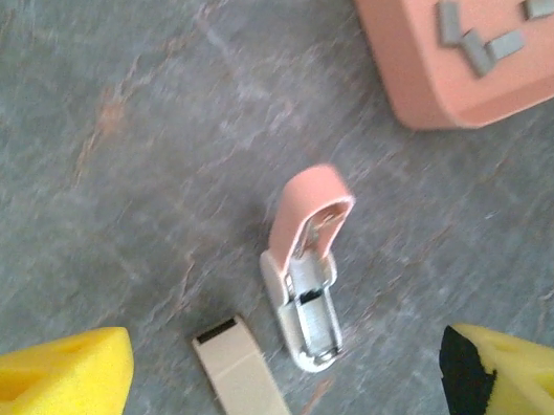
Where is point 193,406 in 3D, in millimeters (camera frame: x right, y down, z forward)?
(-39, 91, 192)

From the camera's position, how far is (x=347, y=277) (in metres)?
0.219

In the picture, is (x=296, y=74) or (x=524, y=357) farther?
(x=296, y=74)

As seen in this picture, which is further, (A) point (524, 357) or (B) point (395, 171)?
(B) point (395, 171)

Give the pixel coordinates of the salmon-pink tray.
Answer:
(411,4)

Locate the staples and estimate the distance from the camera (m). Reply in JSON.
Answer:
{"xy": [479, 41], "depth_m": 0.241}

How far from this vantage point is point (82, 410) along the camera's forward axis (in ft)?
0.249

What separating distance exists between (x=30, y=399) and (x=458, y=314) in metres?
0.232

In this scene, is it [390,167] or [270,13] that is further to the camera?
[390,167]

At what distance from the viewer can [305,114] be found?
0.212m

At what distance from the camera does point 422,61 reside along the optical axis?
0.185 m

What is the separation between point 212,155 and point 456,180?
0.145 meters

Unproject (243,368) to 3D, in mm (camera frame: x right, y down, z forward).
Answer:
(-13, 64, 167)

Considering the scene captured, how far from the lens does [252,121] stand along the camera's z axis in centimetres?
20.3

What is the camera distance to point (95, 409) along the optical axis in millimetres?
81

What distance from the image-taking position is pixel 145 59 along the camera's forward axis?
186 mm

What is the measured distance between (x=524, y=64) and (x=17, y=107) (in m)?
0.287

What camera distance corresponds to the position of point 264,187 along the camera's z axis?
20.5 centimetres

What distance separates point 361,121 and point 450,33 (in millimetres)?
78
